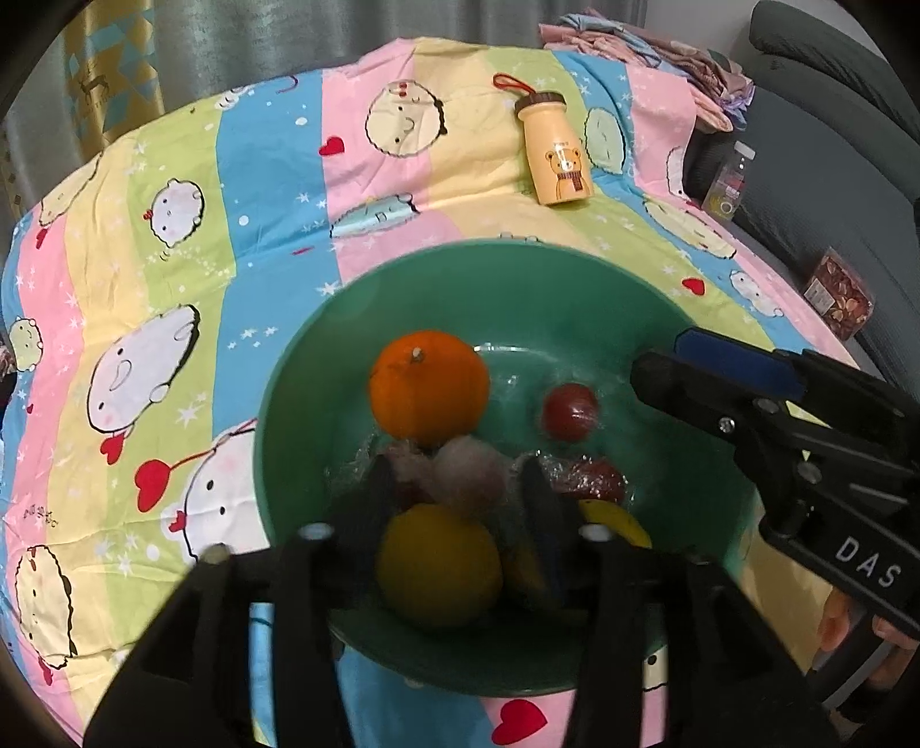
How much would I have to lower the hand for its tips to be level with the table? 2 in
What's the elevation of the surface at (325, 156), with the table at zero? 3 in
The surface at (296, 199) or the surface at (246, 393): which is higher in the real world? The surface at (296, 199)
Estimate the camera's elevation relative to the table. 7 in
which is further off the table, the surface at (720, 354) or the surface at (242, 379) The surface at (720, 354)
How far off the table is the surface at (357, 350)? 2 in
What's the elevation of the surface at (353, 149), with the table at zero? 3 in
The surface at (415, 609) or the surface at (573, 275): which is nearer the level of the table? The surface at (415, 609)
